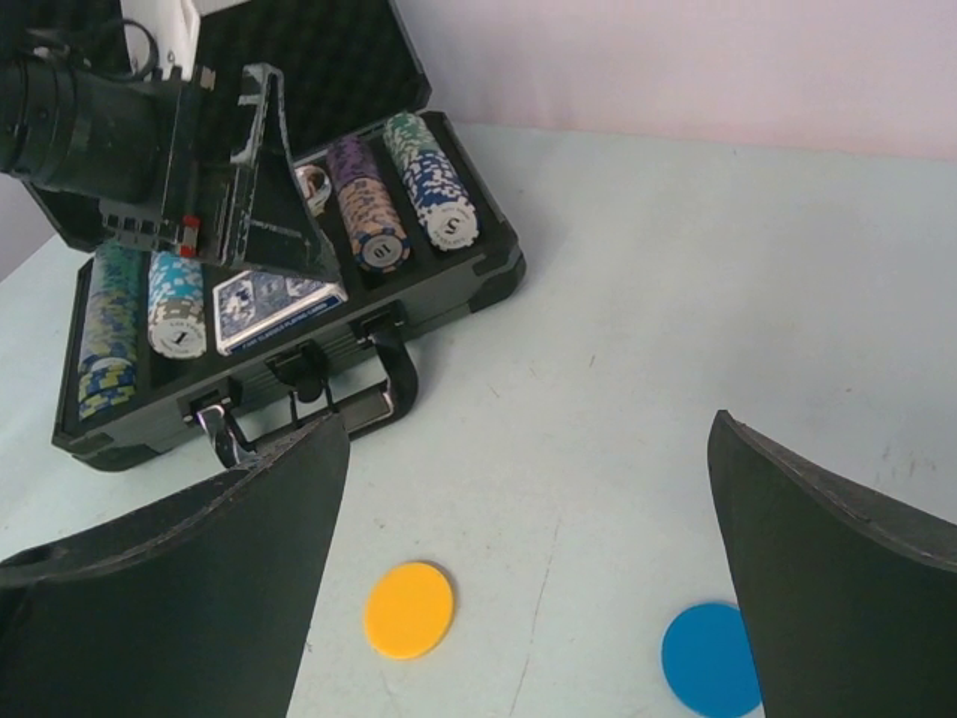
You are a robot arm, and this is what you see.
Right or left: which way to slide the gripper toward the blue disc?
Right, I think.

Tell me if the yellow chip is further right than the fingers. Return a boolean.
false

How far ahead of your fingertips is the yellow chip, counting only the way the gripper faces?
3.0cm in the pointing direction.

